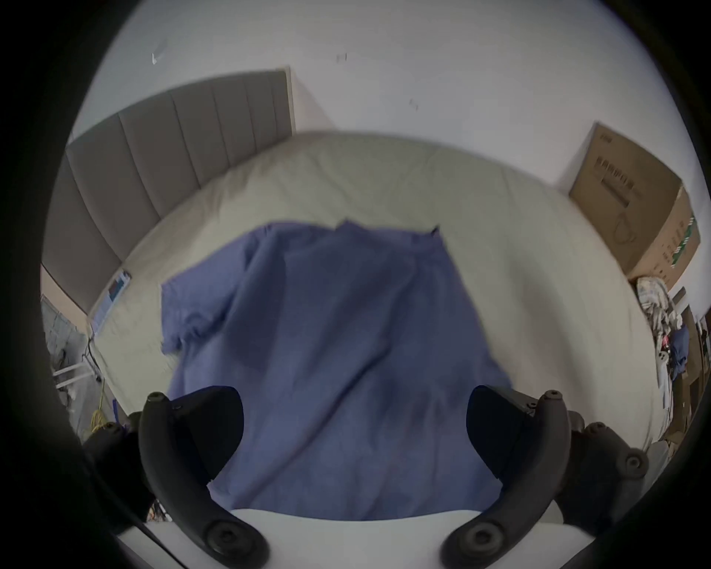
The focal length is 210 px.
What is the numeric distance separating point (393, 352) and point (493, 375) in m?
0.115

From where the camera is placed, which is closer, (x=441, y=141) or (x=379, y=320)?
(x=379, y=320)

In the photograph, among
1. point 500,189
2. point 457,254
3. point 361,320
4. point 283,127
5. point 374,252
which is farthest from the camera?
point 283,127

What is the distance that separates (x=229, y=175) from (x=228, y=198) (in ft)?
0.602

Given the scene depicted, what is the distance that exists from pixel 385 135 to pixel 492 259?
2.555 feet

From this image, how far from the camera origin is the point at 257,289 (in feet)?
0.683

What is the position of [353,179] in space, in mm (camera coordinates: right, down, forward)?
(-7, -238, 434)

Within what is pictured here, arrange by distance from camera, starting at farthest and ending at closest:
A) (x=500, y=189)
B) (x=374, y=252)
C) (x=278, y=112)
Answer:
(x=278, y=112) → (x=500, y=189) → (x=374, y=252)

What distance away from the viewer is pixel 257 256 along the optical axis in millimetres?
237

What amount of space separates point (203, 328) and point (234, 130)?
71.0 cm

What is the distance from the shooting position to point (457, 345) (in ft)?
0.666

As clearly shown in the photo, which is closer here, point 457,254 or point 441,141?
point 457,254

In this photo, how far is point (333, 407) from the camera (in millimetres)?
161

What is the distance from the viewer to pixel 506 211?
0.396 meters

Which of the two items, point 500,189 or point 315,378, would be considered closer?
point 315,378

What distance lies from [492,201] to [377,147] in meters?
0.424

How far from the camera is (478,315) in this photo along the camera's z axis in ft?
0.749

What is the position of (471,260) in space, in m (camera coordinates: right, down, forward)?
(0.175, -0.037, 0.286)

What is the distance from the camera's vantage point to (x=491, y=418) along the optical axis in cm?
6.1

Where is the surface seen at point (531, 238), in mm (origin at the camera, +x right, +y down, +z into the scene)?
(376, -101, 340)

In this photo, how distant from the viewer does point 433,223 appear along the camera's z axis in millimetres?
337

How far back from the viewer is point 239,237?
28.7cm

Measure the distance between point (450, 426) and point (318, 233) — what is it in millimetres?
276
